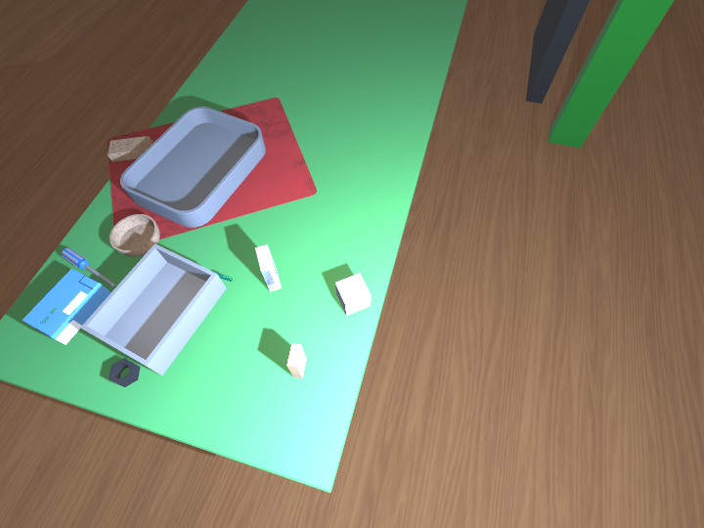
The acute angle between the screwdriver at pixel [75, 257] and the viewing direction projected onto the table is 56°.
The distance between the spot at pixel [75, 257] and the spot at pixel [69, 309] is 4.2 inches.
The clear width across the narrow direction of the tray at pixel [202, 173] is 6.4 inches.
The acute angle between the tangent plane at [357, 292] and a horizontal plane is 0°.
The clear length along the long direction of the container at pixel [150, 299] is 5.6 inches.
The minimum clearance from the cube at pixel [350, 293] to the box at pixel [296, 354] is 3.4 inches.
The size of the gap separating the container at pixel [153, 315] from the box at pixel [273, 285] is 2.5 inches.
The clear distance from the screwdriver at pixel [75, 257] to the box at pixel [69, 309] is 0.3 inches.
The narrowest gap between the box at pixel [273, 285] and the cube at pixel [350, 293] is 3.4 inches.
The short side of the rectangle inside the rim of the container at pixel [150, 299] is 4.2 inches.
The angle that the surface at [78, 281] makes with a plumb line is 90°.
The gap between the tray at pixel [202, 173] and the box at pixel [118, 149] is 0.9 inches.
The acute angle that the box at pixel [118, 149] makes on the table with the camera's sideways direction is 9°.
